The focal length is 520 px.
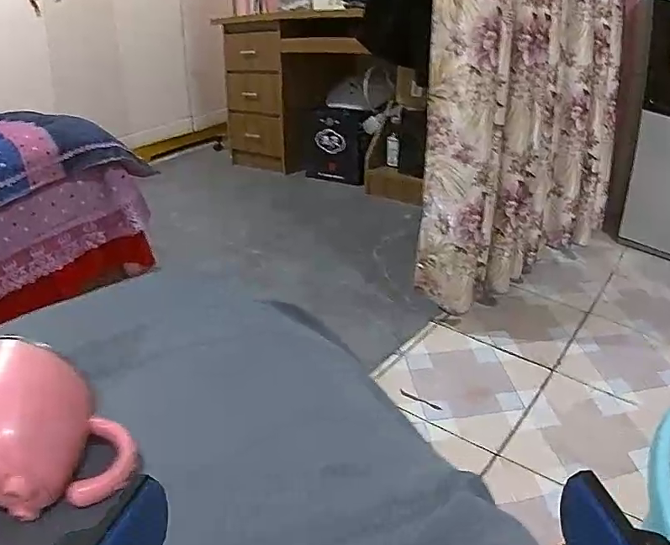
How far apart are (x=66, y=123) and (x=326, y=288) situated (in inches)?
32.17

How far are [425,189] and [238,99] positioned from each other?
1539 mm

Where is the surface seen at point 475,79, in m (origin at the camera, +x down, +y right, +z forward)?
(-0.382, 0.266, 0.941)

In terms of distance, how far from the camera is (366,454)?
10.17 inches

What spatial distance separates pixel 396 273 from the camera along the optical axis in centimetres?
147.6

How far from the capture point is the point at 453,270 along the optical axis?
1.15m

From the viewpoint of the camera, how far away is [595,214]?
1.57 meters

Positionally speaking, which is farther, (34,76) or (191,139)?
(191,139)

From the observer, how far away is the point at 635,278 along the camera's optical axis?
1.45 metres

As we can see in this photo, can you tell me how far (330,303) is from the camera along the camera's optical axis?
4.435ft

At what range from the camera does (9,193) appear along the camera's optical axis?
95.4 cm

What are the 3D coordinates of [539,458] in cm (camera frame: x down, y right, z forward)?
(33.3, 37.3, 85.2)

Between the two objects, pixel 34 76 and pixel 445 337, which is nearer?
pixel 445 337

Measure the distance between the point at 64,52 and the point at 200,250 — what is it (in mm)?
1444

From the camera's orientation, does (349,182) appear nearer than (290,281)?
No

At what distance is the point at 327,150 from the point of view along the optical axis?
2201 mm

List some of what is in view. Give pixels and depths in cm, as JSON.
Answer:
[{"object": "grey table", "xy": [276, 410], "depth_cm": 28.9}]

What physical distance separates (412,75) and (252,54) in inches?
31.41
